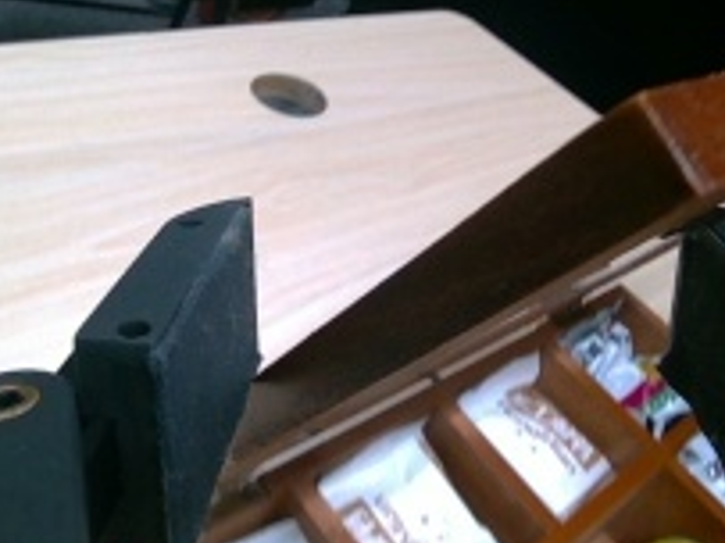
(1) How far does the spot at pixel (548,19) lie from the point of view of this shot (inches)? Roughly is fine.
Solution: 45in.
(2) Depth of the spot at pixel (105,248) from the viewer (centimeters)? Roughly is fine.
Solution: 35cm.
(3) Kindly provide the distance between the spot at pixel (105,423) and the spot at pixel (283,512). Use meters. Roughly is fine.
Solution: 0.17m.
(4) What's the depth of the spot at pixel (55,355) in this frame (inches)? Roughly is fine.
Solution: 12in.
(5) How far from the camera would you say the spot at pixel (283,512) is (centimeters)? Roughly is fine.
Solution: 23cm.
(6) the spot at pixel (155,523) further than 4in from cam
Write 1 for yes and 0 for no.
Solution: 0
